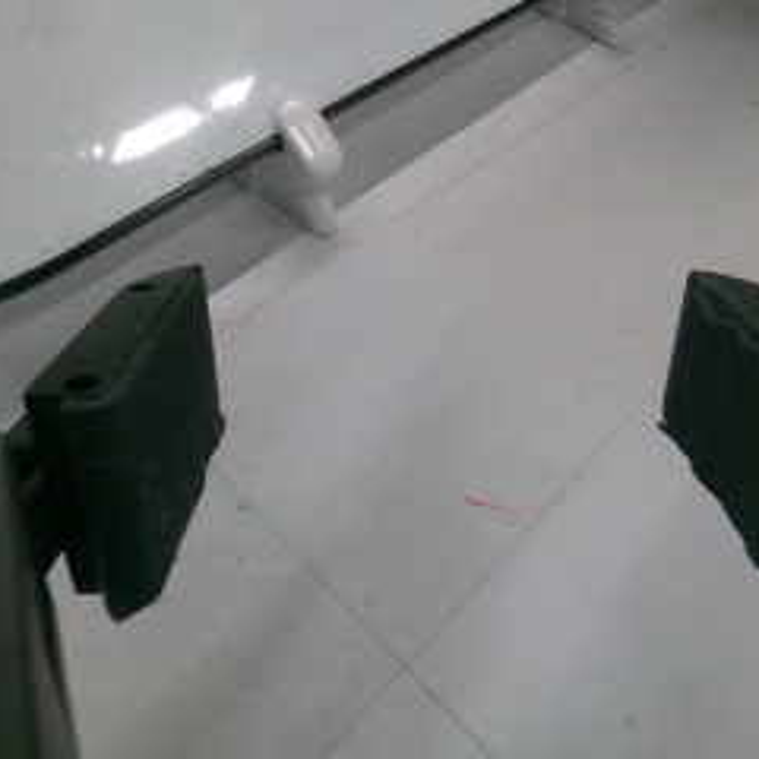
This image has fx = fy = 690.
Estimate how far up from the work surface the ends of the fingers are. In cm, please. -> 6.6 centimeters
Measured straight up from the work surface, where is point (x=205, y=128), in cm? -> 3.8 centimeters
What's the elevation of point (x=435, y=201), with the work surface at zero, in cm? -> 0.0 centimeters
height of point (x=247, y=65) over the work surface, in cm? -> 4.4 centimeters
